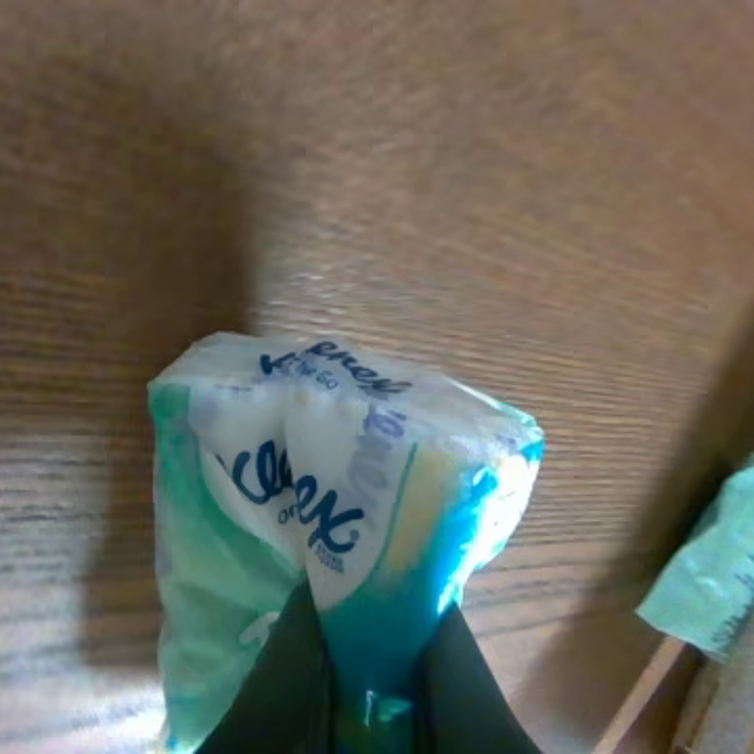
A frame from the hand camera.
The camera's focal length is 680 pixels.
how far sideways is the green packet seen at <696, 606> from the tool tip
115 millimeters to the right

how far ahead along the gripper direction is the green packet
about 110 millimeters

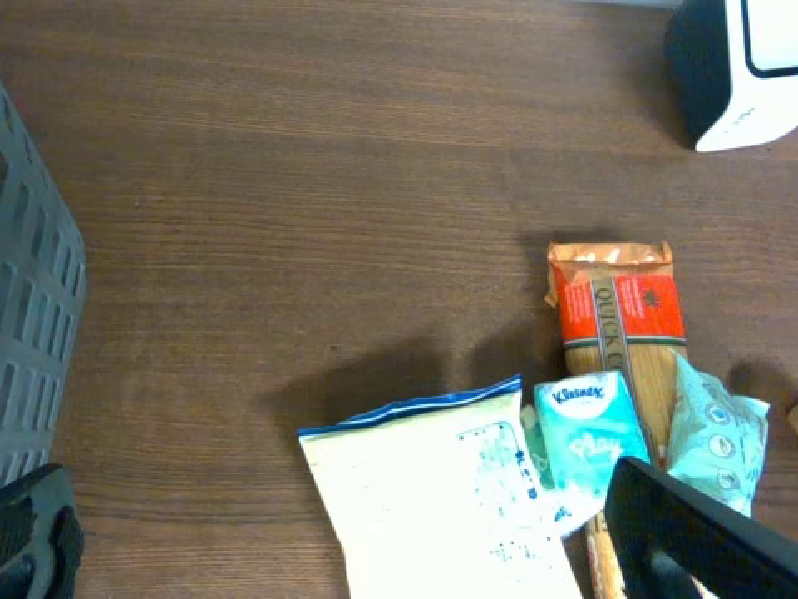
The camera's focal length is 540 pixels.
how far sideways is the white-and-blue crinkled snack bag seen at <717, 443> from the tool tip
217 millimeters to the right

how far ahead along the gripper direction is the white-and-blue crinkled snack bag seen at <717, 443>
about 172 millimeters

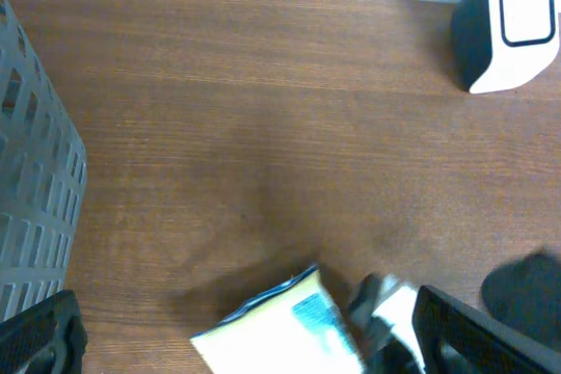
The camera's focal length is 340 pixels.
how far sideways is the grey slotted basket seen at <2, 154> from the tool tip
138 millimeters to the left

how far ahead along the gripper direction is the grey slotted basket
about 105 millimeters

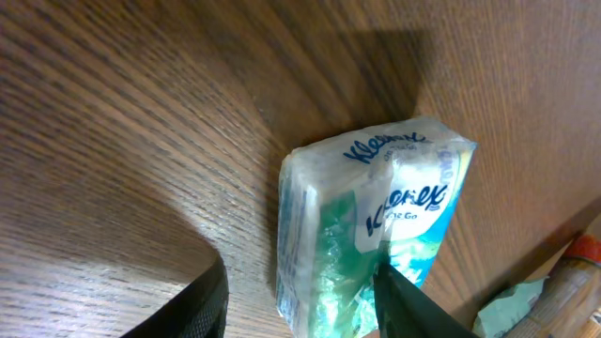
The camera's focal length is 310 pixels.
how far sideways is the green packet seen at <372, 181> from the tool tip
18 millimeters to the right

